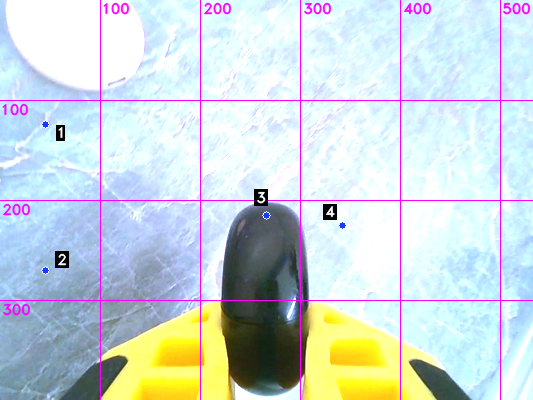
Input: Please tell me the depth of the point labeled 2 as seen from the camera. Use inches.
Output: 4.7 inches
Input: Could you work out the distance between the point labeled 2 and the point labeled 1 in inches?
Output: 2.3 inches
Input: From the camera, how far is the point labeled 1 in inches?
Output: 5.2 inches
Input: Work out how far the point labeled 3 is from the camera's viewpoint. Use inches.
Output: 3.1 inches
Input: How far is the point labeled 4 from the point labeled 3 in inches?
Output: 4.9 inches
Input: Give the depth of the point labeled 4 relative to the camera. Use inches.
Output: 7.6 inches
